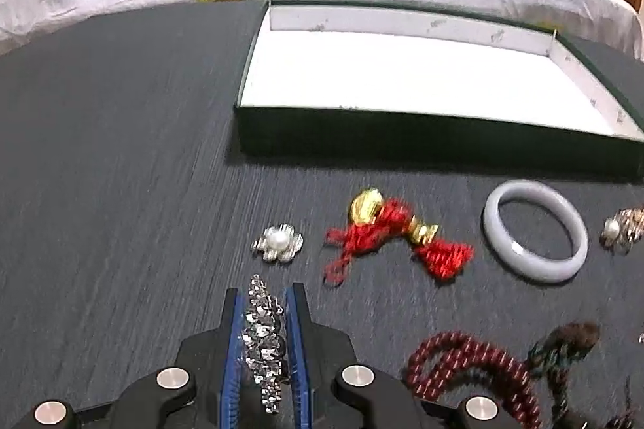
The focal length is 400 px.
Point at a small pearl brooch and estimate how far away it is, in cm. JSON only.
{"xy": [279, 242], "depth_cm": 19.1}
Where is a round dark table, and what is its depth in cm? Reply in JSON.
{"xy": [32, 221], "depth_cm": 21.8}
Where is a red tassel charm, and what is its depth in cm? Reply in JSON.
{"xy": [394, 214], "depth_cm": 19.5}
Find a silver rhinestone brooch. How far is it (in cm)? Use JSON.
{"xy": [266, 342], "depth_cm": 11.6}
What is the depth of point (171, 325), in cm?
16.8
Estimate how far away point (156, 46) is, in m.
0.405
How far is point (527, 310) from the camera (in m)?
0.159
